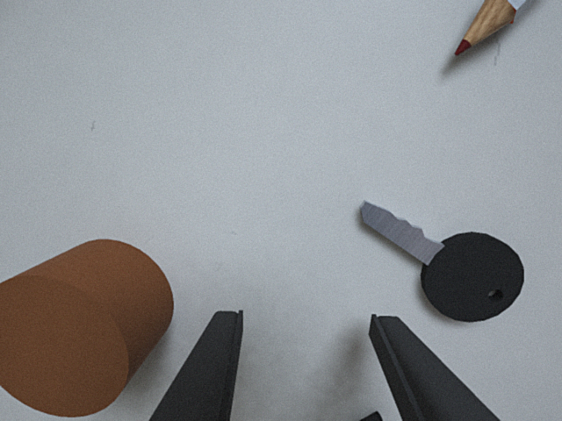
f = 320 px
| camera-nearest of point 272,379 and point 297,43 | Point 297,43 |
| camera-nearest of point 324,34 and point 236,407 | Point 324,34 |
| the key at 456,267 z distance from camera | 9 centimeters |
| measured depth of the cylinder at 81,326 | 8 centimeters |
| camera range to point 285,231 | 10 centimeters |
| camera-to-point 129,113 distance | 9 centimeters |
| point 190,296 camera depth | 10 centimeters |
